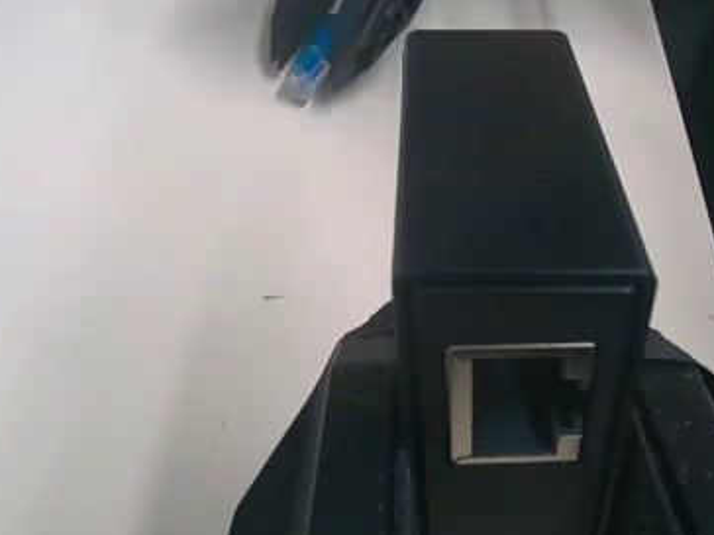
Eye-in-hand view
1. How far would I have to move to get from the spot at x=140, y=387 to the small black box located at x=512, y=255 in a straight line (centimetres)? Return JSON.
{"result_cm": 16.6}
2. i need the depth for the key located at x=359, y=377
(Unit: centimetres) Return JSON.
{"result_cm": null}
